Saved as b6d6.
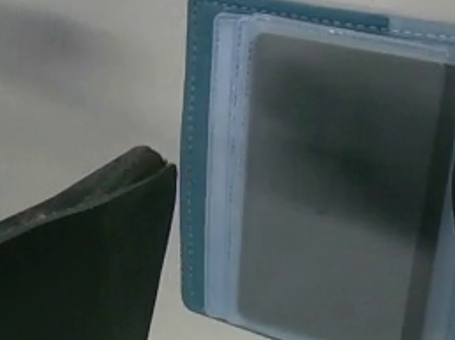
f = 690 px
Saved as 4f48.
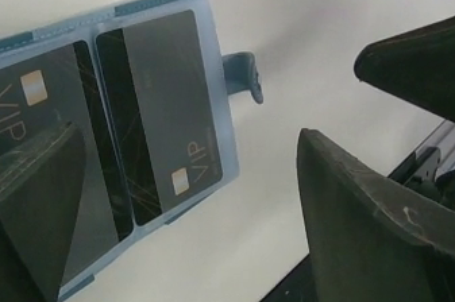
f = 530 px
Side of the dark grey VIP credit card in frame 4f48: left.
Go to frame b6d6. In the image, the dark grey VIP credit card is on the right.
